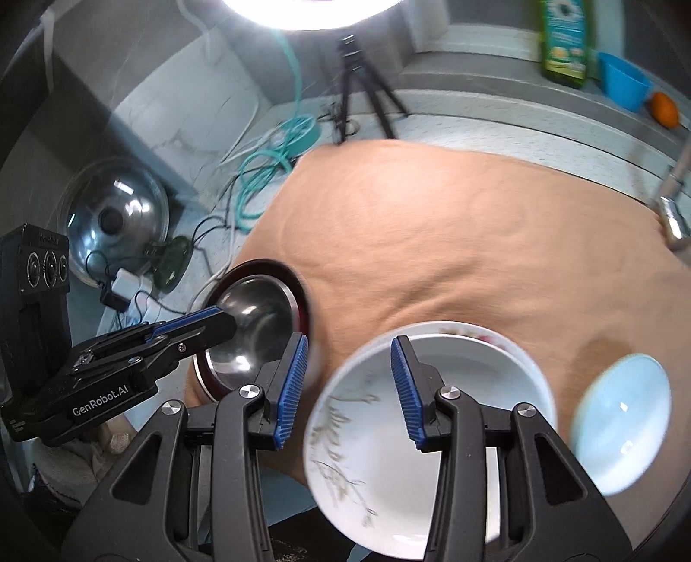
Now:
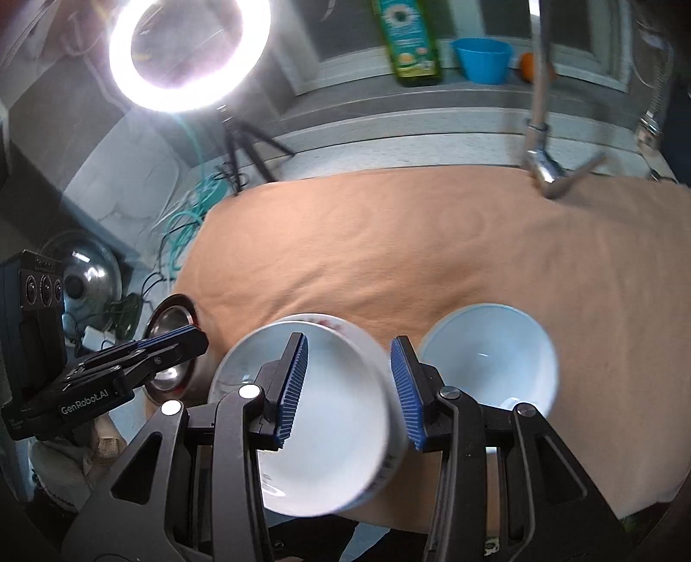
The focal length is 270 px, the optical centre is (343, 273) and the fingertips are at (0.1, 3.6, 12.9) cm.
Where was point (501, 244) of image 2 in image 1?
[636, 286]
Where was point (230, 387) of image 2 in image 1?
[342, 402]
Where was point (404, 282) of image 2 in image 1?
[561, 304]
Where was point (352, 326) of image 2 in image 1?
[515, 347]
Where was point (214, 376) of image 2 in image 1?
[324, 389]
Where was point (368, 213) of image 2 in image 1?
[524, 211]
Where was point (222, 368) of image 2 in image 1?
[341, 378]
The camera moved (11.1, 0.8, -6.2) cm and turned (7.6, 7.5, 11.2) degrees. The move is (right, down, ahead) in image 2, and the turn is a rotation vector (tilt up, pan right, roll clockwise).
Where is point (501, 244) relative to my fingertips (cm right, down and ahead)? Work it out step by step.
Same point in image 1: (636, 286)
Lens distortion: too large to triangulate
Depth by eye ≈ 23.7 cm
Right of the camera ≈ 15.9 cm
Down from the camera ≈ -3.0 cm
Offset = (right, down, depth) - fingertips = (15.9, -3.0, 23.7) - (0.1, 3.6, 12.9) = (15.8, -6.6, 10.8) cm
Between the fingers? no
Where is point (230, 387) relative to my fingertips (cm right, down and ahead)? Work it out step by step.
Same point in image 1: (342, 402)
Lens distortion: too large to triangulate
Depth by eye ≈ 23.4 cm
Right of the camera ≈ -11.3 cm
Down from the camera ≈ 11.3 cm
Offset = (right, down, depth) - fingertips = (-11.3, 11.3, 23.4) - (0.1, 3.6, 12.9) = (-11.4, 7.7, 10.5) cm
Between the fingers? no
